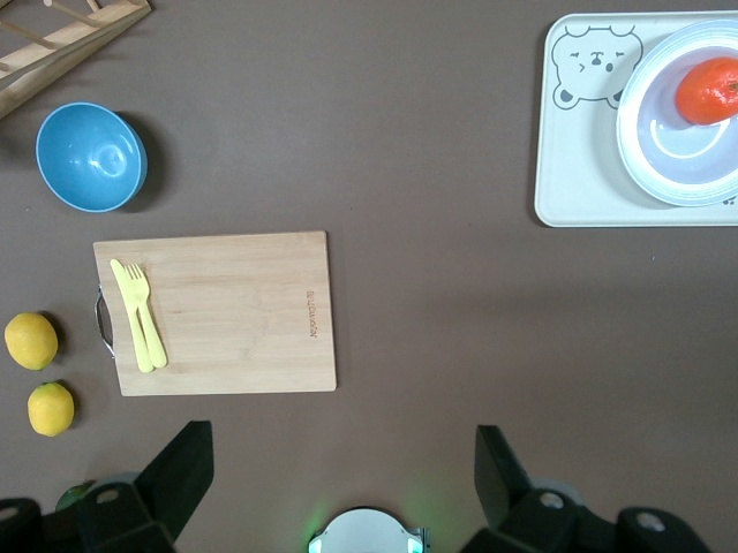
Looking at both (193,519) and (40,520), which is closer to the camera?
(40,520)

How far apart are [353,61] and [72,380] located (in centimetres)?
63.5

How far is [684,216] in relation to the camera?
0.613 metres

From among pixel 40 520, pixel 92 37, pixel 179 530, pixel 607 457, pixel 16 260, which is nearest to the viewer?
pixel 40 520

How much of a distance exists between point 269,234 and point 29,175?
0.348 metres

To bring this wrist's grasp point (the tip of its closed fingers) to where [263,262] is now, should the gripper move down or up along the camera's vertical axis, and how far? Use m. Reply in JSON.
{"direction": "up", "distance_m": 0.089}

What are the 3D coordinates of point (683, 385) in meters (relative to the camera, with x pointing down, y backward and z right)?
(0.157, -0.670, 0.470)

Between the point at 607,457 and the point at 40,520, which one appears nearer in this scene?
the point at 40,520

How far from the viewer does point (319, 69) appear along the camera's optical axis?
583 millimetres

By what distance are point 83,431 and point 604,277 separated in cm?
83.5

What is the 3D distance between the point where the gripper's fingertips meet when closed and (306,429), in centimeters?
56.9

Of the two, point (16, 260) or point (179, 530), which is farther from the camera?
point (16, 260)

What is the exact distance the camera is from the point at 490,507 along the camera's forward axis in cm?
13.0

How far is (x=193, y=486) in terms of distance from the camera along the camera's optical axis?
0.451ft

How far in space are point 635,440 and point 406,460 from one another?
360 mm

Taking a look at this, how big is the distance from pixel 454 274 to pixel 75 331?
0.574 m

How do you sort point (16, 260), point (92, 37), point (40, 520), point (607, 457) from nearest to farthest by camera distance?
point (40, 520) < point (92, 37) < point (16, 260) < point (607, 457)

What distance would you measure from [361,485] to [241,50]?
2.187ft

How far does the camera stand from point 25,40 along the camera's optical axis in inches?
22.97

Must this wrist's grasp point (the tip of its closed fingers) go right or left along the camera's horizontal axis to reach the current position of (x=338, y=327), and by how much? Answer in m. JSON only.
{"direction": "left", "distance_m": 0.040}

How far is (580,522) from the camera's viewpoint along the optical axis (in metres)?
0.102

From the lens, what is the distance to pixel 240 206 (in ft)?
2.049

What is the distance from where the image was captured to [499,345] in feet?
2.174

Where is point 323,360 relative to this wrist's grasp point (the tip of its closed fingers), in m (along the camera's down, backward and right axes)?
(0.054, -0.496, -0.062)

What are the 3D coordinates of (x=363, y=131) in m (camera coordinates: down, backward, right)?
(-0.201, -0.600, -0.012)

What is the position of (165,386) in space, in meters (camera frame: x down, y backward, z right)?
(0.160, -0.676, -0.315)

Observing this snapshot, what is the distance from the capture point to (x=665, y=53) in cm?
57.0
